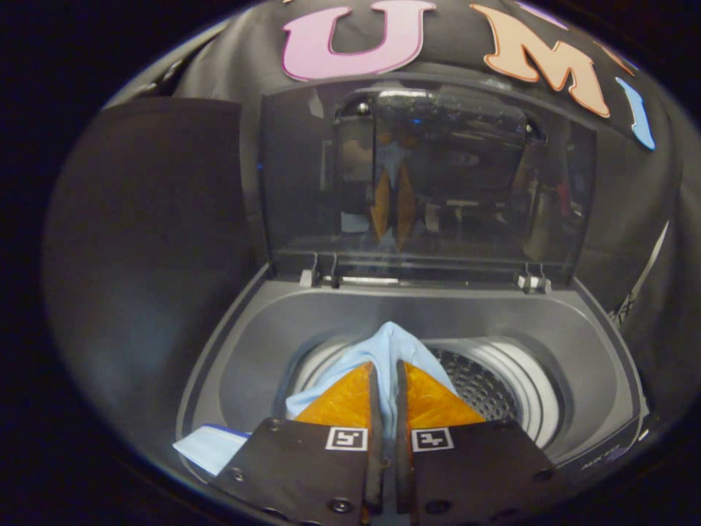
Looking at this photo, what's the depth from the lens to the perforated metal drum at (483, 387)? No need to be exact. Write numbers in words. One hundred seventy-nine millimetres
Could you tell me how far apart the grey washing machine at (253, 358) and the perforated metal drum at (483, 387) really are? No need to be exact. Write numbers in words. Two hundred twenty-six millimetres
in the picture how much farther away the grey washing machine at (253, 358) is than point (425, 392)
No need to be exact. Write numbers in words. One hundred three millimetres
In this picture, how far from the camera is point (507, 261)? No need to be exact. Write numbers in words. Two hundred nineteen millimetres
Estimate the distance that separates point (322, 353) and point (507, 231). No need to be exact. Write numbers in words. Two hundred fifty millimetres
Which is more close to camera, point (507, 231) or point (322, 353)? Point (507, 231)
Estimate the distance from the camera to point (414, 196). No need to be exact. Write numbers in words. Two hundred six millimetres
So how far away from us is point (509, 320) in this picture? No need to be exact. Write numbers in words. Two hundred twenty-one millimetres
